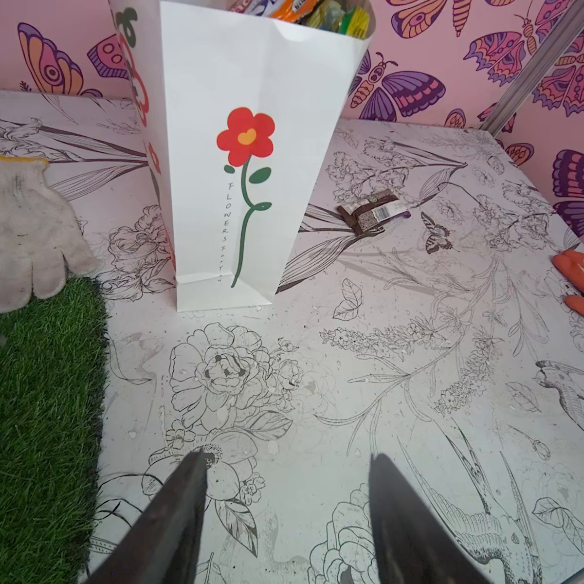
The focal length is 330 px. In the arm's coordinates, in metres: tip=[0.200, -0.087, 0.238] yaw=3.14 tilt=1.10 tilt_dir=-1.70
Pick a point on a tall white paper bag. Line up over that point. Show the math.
Tall white paper bag: at (282, 151)
Spot straight below the gripper: (214, 517)
Offset right in the picture ≈ 0.008 m
Offset up in the picture ≈ 0.194 m
Picture right, in the arm's axes = (cos(yaw), sin(yaw)) = (cos(3.14), sin(3.14)) = (-1.000, 0.002)
Picture up, in the arm's axes = (-sin(yaw), cos(yaw)) = (-0.002, -1.000)
Move = offset right × picture right + offset up × picture up = 0.008 × (-1.000, 0.002) + 0.194 × (-0.002, -1.000) = (-0.008, -0.194) m
Target = tip + move = (0.200, -0.087) + (-0.008, -0.194) = (0.192, -0.281) m
Distance to move = √((-0.008)² + (-0.194)²) = 0.194 m
Lined up already (within 0.02 m)? 0.194 ≥ 0.02, so no
